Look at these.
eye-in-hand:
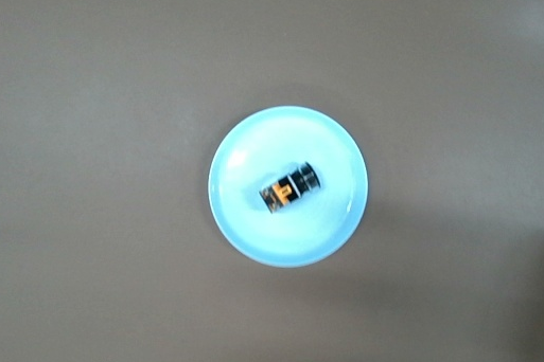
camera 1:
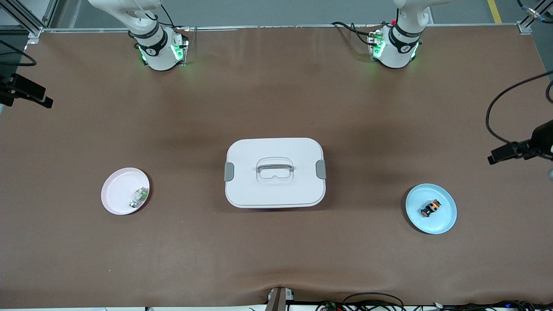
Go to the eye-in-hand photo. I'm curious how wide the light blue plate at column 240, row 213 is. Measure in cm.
18.8 centimetres
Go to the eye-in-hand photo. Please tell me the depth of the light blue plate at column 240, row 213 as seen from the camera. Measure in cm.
49.7 centimetres
